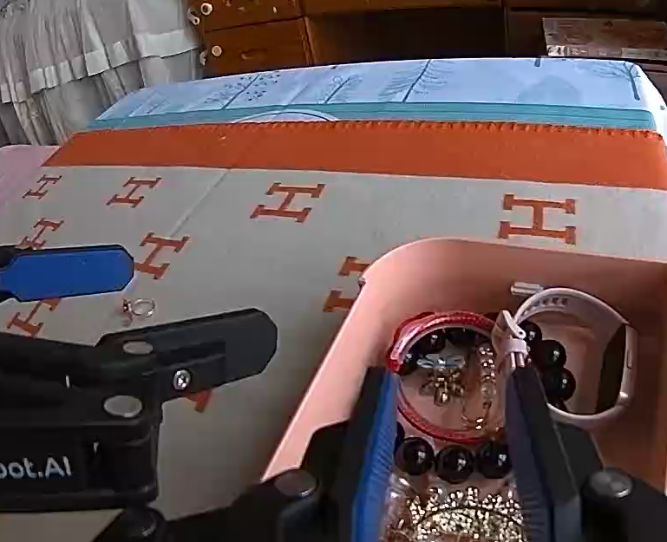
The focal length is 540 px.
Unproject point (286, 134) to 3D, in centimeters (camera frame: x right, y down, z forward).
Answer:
(-4.4, -11.9, 46.1)

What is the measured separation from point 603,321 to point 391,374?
13.8cm

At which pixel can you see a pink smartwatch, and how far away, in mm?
(591,367), 211 mm

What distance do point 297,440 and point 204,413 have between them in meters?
0.09

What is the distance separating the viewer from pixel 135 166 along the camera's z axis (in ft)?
1.64

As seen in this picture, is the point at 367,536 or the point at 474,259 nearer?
the point at 367,536

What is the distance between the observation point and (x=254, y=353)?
0.14 metres

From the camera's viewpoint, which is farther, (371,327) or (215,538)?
(371,327)

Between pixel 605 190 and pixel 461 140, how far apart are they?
0.12 metres

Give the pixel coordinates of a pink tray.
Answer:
(657, 341)

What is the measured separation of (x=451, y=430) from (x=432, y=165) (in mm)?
220

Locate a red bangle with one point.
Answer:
(440, 384)

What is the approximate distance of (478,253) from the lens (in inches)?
9.00

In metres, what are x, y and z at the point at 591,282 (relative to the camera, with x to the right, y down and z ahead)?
(0.110, 0.006, 0.209)

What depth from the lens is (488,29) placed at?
3.633ft

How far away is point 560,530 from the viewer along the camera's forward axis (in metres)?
0.07

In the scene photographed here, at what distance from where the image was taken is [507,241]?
292 millimetres

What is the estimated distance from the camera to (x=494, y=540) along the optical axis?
0.550 ft

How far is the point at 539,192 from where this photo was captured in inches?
12.47

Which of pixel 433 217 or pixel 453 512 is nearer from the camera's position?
pixel 453 512
